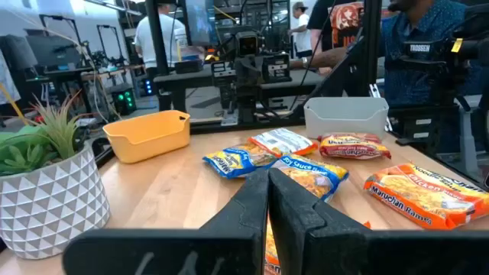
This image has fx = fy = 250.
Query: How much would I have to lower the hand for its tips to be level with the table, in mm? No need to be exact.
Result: around 188 mm
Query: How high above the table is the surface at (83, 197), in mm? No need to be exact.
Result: around 68 mm
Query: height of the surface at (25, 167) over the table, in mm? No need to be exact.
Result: around 128 mm
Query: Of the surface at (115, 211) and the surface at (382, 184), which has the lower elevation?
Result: the surface at (115, 211)
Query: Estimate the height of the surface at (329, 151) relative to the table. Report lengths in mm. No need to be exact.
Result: around 24 mm
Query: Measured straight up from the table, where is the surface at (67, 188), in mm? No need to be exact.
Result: around 91 mm
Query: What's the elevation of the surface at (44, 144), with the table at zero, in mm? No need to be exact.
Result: around 145 mm
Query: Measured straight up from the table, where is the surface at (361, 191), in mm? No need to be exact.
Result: around 0 mm
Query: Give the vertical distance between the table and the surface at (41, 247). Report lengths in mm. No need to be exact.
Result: around 25 mm
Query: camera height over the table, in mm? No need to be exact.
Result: around 247 mm
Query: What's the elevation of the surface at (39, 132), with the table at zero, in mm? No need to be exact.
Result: around 160 mm
